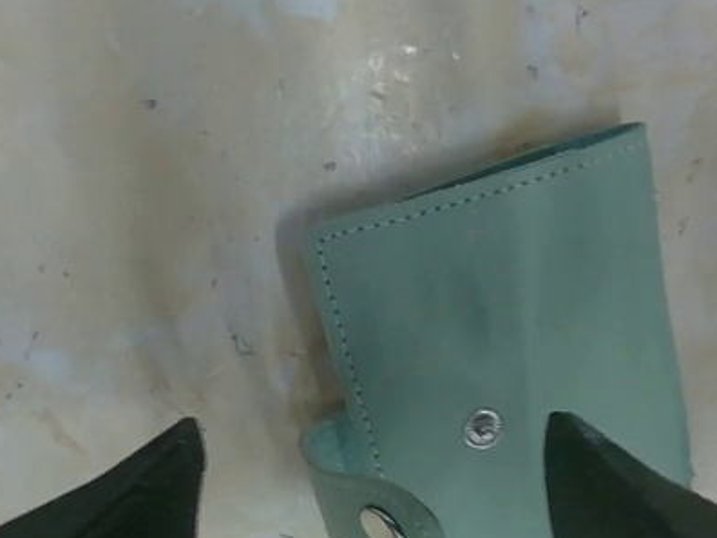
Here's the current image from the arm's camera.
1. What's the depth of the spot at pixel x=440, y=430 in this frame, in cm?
about 16.1 centimetres
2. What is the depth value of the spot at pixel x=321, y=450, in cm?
about 16.6 centimetres
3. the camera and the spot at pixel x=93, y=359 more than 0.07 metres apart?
yes
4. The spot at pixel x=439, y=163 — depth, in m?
about 0.165 metres
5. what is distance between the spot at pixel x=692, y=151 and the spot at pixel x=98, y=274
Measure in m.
about 0.135 metres
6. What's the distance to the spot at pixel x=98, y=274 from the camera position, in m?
about 0.149 metres
